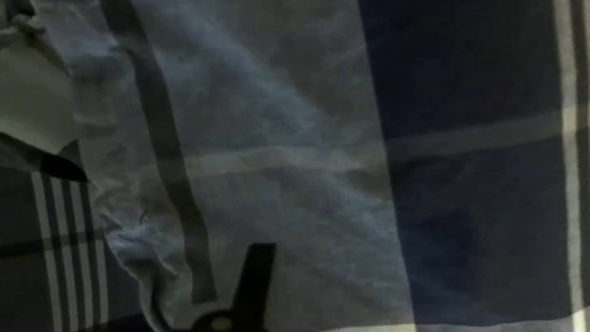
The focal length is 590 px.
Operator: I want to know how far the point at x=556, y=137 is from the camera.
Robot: 20 centimeters
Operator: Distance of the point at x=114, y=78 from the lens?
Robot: 19 centimeters
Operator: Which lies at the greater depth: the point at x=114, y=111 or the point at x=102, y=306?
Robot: the point at x=102, y=306
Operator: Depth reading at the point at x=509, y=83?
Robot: 19 centimeters
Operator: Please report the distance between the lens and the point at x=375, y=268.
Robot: 21 centimeters
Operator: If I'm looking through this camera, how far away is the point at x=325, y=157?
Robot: 19 centimeters
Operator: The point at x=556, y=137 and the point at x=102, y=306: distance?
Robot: 31 centimeters
